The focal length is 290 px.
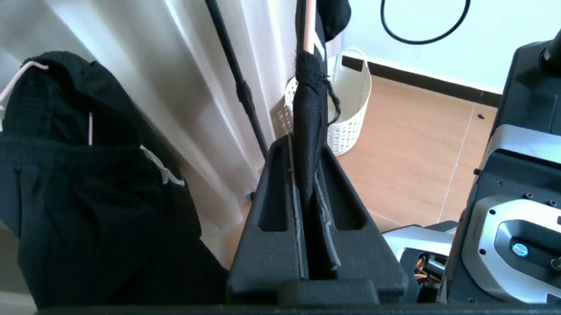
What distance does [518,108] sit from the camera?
470mm

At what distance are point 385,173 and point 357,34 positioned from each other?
2.576 feet

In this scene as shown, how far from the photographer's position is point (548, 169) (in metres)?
0.415

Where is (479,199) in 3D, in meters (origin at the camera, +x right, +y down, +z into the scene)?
(0.307, 0.063, 0.428)

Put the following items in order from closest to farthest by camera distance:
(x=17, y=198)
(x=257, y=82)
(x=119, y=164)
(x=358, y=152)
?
(x=17, y=198), (x=119, y=164), (x=257, y=82), (x=358, y=152)

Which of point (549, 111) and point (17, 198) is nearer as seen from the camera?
point (17, 198)

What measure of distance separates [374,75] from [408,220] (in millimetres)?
912

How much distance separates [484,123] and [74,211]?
176.5 centimetres

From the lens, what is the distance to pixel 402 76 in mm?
1646

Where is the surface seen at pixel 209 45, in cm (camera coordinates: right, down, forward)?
(-17.0, -28.0, 70.6)

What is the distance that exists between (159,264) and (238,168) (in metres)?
0.792

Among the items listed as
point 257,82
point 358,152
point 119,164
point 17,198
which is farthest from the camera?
point 358,152

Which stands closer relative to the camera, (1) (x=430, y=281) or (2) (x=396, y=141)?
(1) (x=430, y=281)

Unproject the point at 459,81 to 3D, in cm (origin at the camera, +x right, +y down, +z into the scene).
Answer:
(98.6, -41.1, 152.8)

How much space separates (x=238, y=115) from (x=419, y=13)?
1.044 meters

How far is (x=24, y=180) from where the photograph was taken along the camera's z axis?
269 mm

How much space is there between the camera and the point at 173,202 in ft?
1.759

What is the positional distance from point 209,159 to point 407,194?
931mm

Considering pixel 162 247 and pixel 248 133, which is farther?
pixel 248 133

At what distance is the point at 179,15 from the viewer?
0.610 metres

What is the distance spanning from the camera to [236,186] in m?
1.291

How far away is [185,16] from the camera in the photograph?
2.039 feet

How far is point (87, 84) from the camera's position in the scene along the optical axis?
0.429 metres
